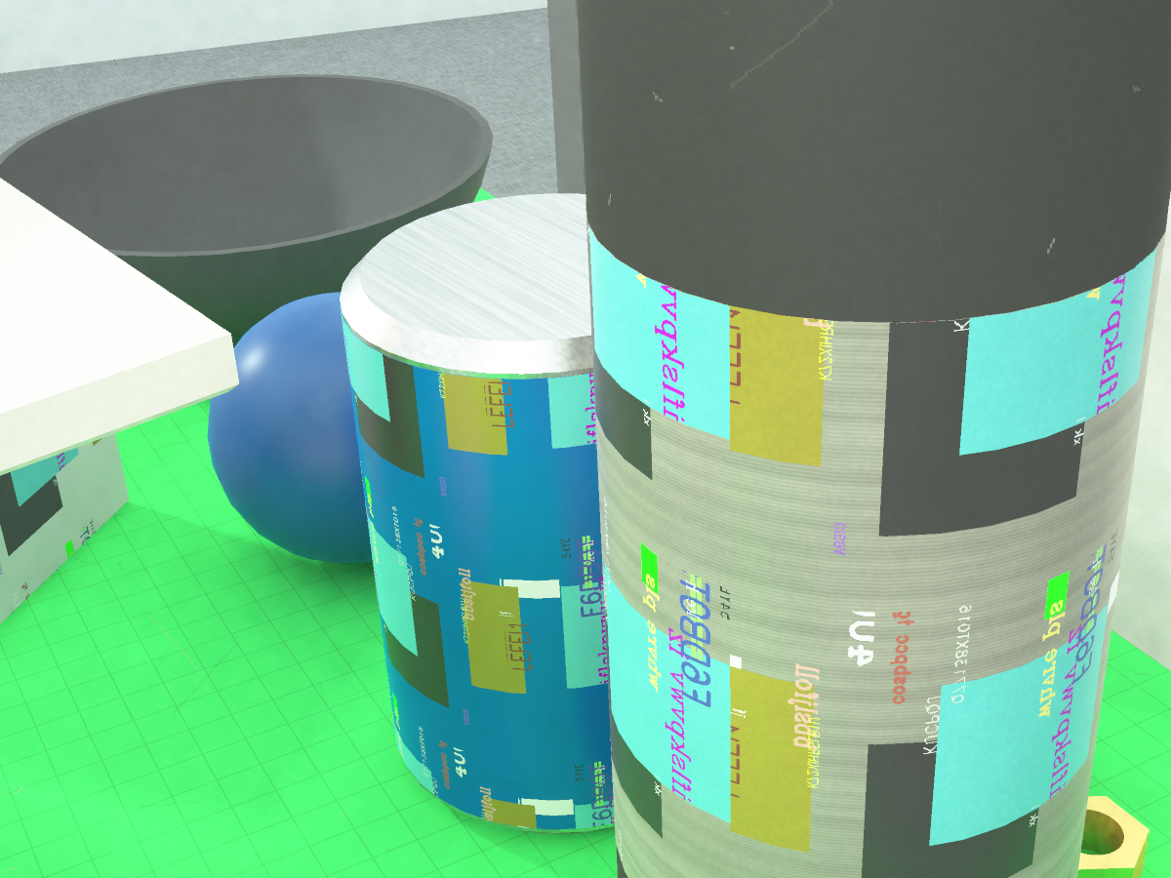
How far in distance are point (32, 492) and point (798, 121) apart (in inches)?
11.13

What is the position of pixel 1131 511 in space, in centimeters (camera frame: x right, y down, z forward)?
(22.4, 3.0, 69.3)

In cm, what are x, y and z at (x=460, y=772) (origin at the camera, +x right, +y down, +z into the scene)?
(-2.5, 6.5, 33.2)

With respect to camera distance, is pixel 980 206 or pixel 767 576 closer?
pixel 980 206

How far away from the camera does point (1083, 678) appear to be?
9.26 inches

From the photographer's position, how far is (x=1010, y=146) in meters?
0.18

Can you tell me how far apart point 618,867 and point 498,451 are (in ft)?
0.24

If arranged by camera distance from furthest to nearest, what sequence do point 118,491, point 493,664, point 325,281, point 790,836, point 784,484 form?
point 325,281, point 118,491, point 493,664, point 790,836, point 784,484

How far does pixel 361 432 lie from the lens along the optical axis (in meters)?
0.31

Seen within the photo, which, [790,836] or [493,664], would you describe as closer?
[790,836]

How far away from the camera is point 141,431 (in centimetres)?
48.9

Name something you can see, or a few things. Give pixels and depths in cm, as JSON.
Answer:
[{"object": "bowl", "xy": [254, 181], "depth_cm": 60.1}]

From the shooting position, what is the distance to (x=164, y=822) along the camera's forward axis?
1.134 feet

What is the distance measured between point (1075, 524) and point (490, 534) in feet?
0.38

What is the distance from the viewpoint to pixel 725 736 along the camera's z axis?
9.14 inches

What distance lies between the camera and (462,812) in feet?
1.11

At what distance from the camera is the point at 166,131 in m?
0.59
